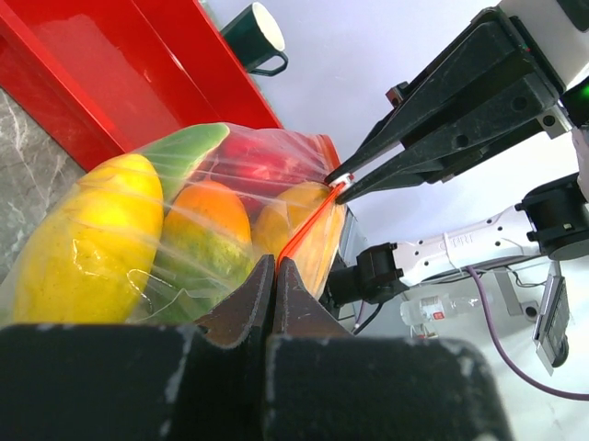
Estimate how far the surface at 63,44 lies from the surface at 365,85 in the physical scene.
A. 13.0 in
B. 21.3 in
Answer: B. 21.3 in
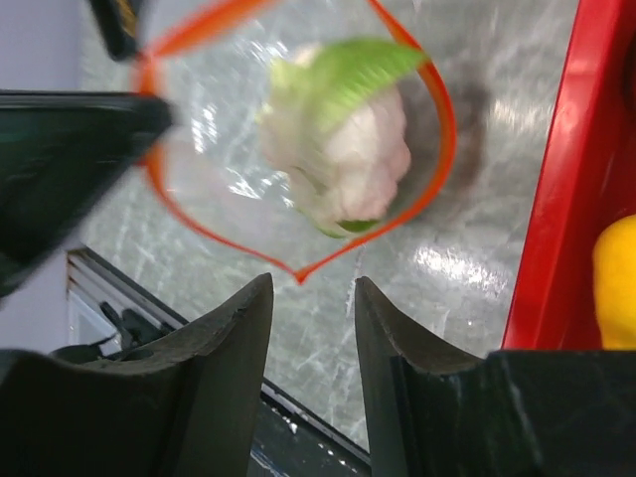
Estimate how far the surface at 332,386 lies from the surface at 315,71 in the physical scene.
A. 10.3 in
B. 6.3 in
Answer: A. 10.3 in
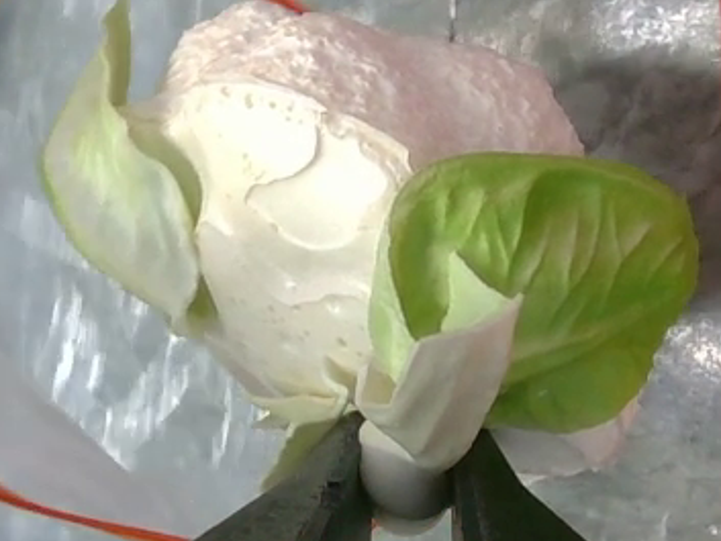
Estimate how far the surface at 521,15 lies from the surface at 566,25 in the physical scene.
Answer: 0.6 in
